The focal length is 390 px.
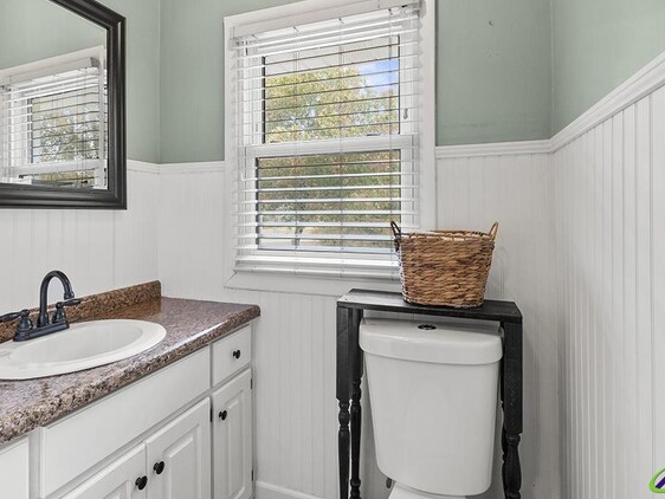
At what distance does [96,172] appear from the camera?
5.17 ft

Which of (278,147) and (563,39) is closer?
(563,39)

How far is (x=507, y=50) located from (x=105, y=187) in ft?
5.37

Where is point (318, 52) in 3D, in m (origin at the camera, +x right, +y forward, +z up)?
(-0.06, 1.62, 0.83)

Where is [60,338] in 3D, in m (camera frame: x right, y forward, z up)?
(-0.89, 1.30, -0.29)

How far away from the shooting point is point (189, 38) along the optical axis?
71.7 inches

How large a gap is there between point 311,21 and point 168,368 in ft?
4.62

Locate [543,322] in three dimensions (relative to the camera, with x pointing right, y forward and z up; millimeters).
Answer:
(739, 1340, -254)

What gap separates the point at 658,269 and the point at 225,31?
181 cm

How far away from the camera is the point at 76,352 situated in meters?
1.35

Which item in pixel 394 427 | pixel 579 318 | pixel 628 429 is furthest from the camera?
pixel 394 427

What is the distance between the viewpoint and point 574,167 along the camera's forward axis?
3.45 ft

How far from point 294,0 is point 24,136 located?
1143mm

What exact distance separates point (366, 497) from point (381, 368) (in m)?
0.68

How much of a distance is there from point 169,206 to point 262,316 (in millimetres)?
712

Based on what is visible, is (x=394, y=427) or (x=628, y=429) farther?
(x=394, y=427)

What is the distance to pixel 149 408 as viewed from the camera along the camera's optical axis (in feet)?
3.67

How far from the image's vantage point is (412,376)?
3.99ft

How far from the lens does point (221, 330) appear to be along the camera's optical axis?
1.43m

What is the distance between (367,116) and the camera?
61.1 inches

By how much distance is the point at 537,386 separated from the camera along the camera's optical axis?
135 cm

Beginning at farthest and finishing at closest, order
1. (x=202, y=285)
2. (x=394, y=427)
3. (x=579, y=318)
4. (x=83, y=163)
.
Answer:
(x=202, y=285) > (x=83, y=163) > (x=394, y=427) > (x=579, y=318)

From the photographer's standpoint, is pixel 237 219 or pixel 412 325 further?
pixel 237 219
